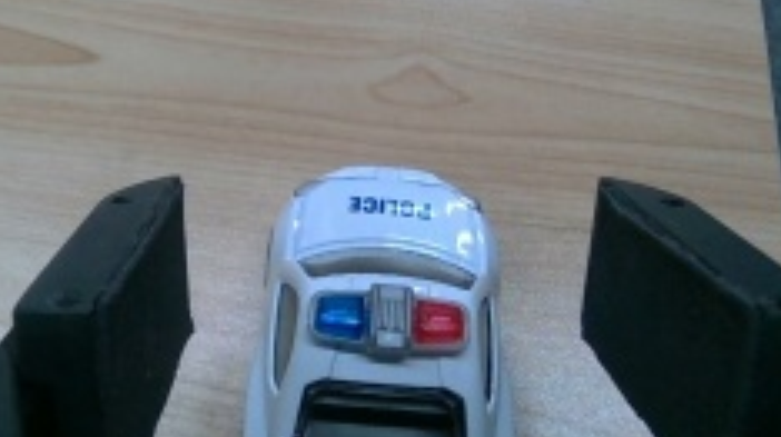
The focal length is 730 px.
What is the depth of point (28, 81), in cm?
16.3
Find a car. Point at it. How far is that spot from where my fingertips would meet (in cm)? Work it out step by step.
Where the fingertips would meet: pixel (382, 244), depth ≈ 11.2 cm
Car: pixel (378, 405), depth ≈ 10.0 cm
Forward = object depth − fingertip depth = 10.0 − 11.2 = -1.2 cm
Right of the fingertips ≈ -0.2 cm
Down from the fingertips ≈ 2.1 cm
Straight-line distance = √(forward² + right² + down²) = √((-1.2)² + (-0.2)² + 2.1²) = 2.4 cm
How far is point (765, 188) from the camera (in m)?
0.151
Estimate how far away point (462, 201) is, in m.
0.127
